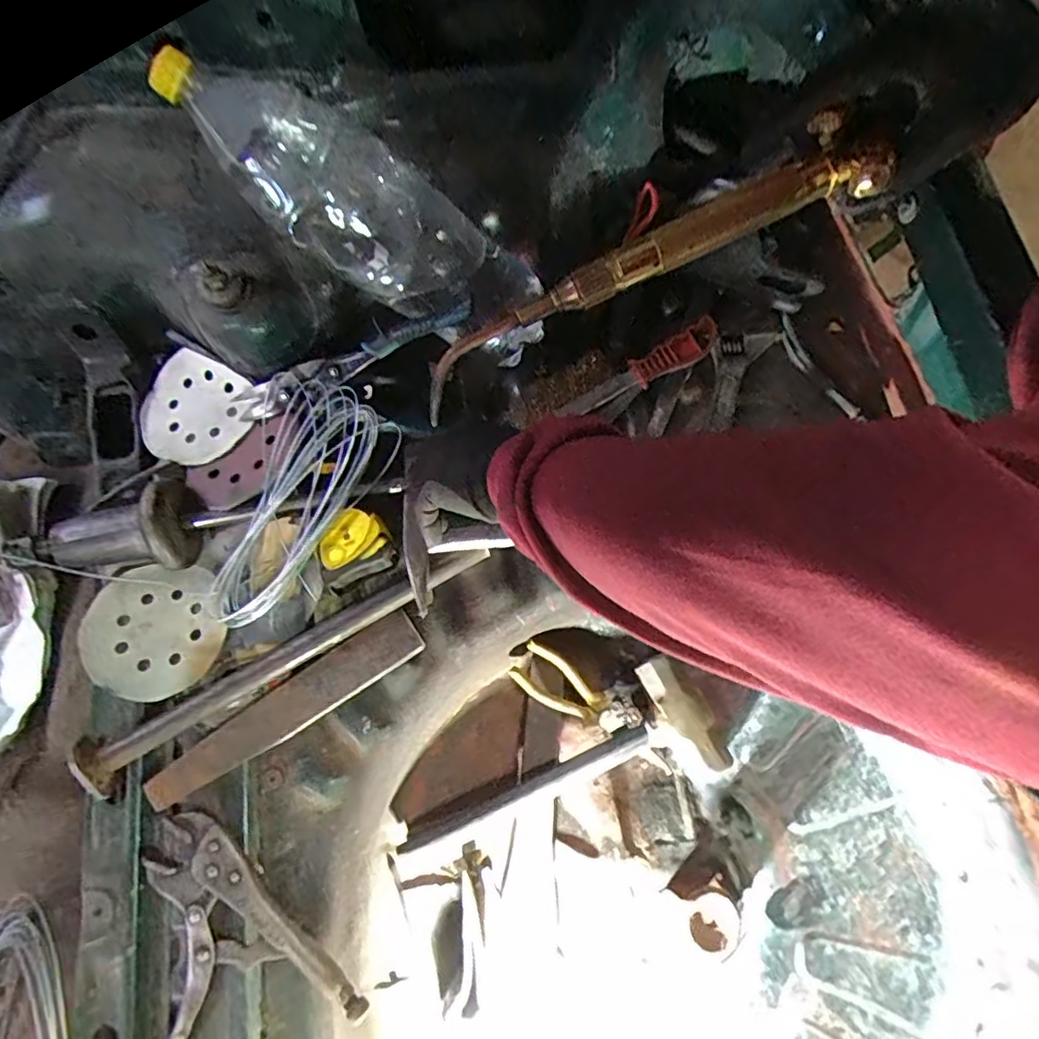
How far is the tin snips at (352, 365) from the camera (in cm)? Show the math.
Edges: (243, 410), (470, 304)
Actual size ≈ 22.2 cm
Apparent size = √((470 - 243)² + (410 - 304)²) = 251 px
Focal length ≈ 610 px
Depth = focal length · actual size / apparent size = 610 · 22.2 / 251 = 54.0 cm
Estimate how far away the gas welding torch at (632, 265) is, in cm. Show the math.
Edges: (434, 368), (883, 135)
Actual size ≈ 33.0 cm
Apparent size = √((883 - 434)² + (368 - 135)²) = 506 px
Depth = focal length · actual size / apparent size = 610 · 33.0 / 506 = 39.8 cm
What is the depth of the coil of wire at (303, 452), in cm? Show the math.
Edges: (348, 386), (236, 629)
Actual size ≈ 23.4 cm
Apparent size = √((348 - 236)² + (629 - 386)²) = 268 px
Depth = focal length · actual size / apparent size = 610 · 23.4 / 268 = 53.3 cm
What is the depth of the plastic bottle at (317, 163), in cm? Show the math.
Edges: (156, 49), (462, 293)
Actual size ≈ 30.7 cm
Apparent size = √((462 - 156)² + (293 - 49)²) = 391 px
Depth = focal length · actual size / apparent size = 610 · 30.7 / 391 = 47.9 cm
